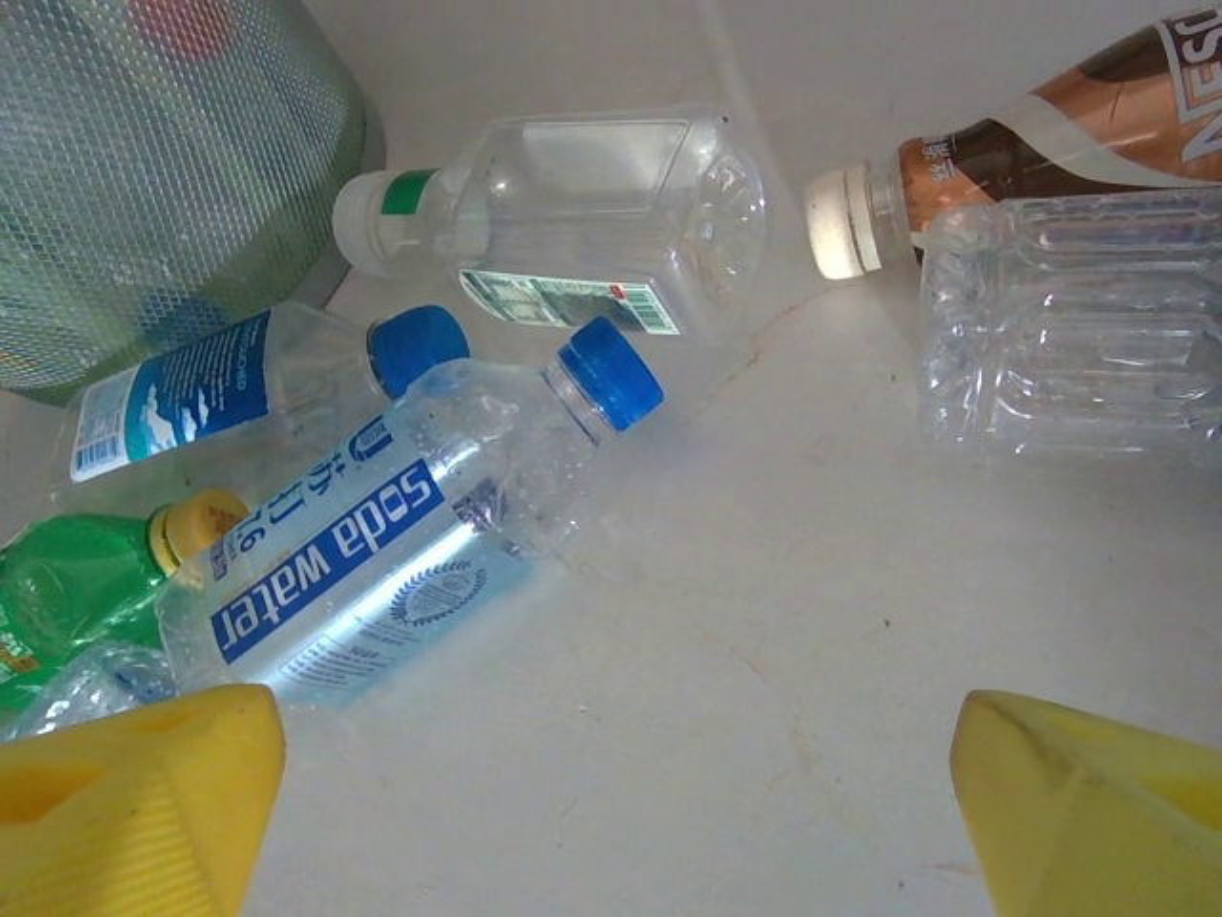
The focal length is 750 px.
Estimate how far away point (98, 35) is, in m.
0.214
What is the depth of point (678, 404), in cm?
24.8
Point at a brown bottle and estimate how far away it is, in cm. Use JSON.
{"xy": [1127, 123], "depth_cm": 17.7}
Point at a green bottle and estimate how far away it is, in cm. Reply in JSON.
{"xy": [83, 577], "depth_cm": 24.2}
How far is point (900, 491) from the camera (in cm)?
21.3
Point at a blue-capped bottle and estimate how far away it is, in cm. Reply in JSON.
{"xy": [430, 507], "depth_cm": 19.9}
